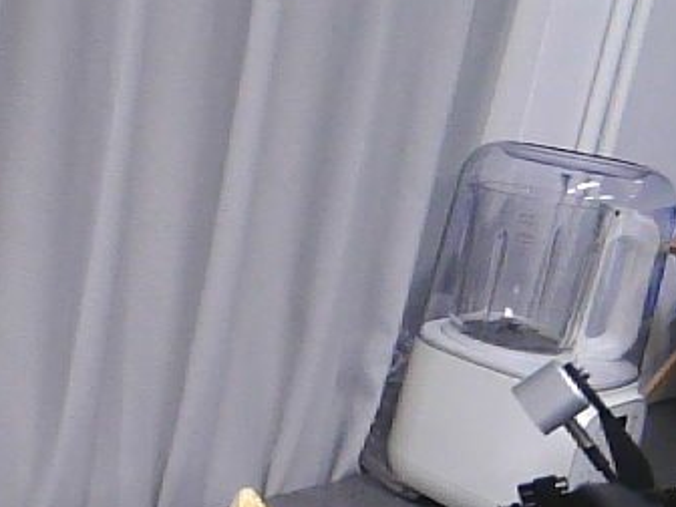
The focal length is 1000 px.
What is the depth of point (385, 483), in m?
1.01
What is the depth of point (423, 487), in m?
0.97
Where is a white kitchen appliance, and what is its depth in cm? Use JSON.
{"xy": [550, 264], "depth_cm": 95.6}
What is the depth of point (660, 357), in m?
1.43
